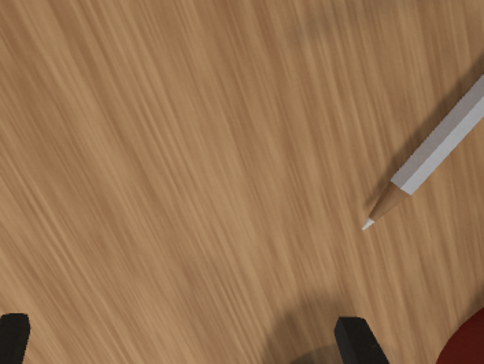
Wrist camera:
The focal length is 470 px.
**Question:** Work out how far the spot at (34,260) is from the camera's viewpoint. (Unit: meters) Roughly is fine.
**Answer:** About 0.19 m

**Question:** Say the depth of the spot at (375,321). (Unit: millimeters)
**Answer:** About 228 mm

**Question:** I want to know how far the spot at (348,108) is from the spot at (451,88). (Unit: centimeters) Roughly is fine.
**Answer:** About 4 cm

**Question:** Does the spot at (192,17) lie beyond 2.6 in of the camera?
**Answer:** Yes

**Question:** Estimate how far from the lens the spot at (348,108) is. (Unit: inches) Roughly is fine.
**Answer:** About 7 in

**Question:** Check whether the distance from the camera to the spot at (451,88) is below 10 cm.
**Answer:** No

